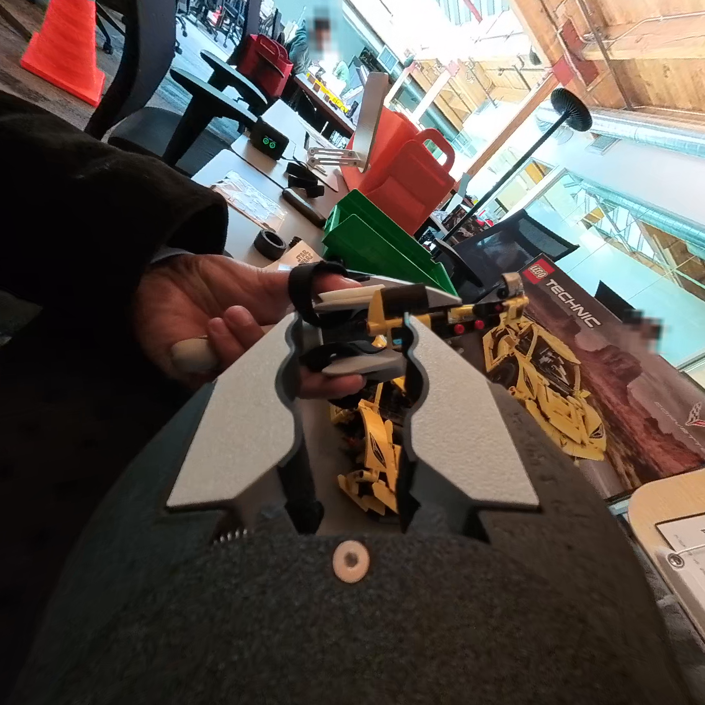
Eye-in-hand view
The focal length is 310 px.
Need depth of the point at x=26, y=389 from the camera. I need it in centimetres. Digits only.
15.6

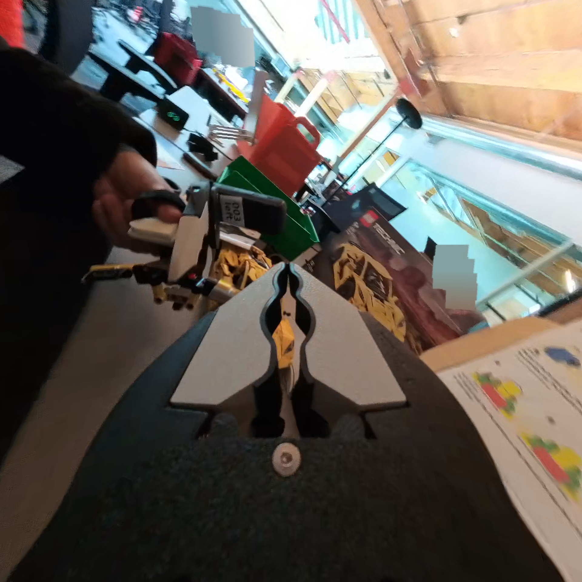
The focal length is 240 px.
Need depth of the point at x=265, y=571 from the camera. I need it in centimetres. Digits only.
3.7

